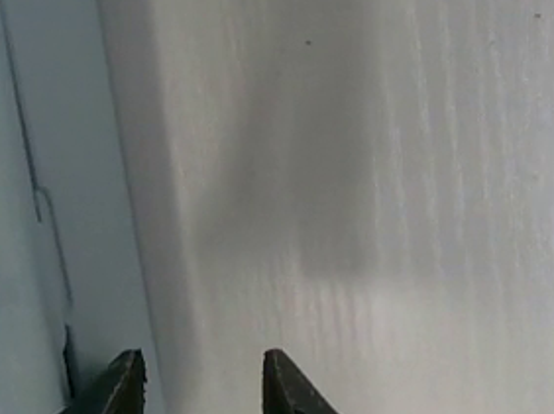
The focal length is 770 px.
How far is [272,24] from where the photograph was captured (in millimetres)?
150

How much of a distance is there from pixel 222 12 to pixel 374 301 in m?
0.07

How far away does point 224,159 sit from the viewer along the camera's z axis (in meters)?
0.16

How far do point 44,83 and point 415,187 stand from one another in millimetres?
74

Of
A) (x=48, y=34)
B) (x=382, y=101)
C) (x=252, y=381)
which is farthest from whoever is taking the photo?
(x=252, y=381)

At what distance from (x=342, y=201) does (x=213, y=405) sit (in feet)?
0.21

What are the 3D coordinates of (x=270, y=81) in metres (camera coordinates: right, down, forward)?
(-0.002, -0.025, 0.154)

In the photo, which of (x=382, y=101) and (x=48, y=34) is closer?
(x=48, y=34)

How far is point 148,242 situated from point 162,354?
0.03 metres

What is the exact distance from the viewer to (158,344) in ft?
0.59

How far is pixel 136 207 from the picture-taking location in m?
0.17

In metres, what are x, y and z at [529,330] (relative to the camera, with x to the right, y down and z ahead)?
(0.052, 0.026, 0.163)

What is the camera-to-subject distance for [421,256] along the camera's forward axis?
162mm

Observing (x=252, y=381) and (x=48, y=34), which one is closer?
(x=48, y=34)

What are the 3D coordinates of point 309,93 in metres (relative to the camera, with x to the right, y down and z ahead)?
(0.006, -0.022, 0.153)

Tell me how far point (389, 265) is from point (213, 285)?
3.9 centimetres

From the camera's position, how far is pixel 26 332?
12.6cm

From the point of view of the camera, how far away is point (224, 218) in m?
0.17

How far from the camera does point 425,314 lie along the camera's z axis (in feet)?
0.55

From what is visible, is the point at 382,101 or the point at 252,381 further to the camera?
the point at 252,381

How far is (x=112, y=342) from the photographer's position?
0.15 meters

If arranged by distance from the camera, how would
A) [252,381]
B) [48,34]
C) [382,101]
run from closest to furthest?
[48,34] → [382,101] → [252,381]

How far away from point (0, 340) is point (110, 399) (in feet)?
0.10
